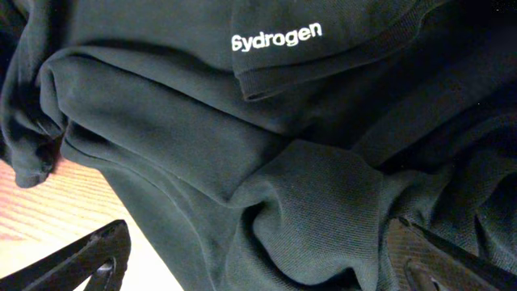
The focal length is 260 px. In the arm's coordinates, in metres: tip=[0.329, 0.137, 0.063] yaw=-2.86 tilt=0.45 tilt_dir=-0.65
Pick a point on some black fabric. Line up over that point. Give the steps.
Black fabric: at (262, 185)
Spot straight below the gripper: (275, 210)
Offset right in the picture ≈ -0.007 m
Offset up in the picture ≈ 0.011 m
Picture right, in the arm's axes = (cos(yaw), sin(yaw)) = (cos(-2.86), sin(-2.86)) = (-0.961, -0.278)
Picture up, in the arm's axes = (-sin(yaw), cos(yaw)) = (0.278, -0.961)
Move = offset right * picture right + offset up * picture up = -0.007 * (-0.961, -0.278) + 0.011 * (0.278, -0.961) = (0.010, -0.009) m
Goal = tip + move = (0.329, 0.137) + (0.010, -0.009) = (0.339, 0.128) m
Length of the move = sqrt(0.010^2 + (-0.009)^2) = 0.013 m
Lined up before the move (within 0.02 m)? 0.013 < 0.02, so yes
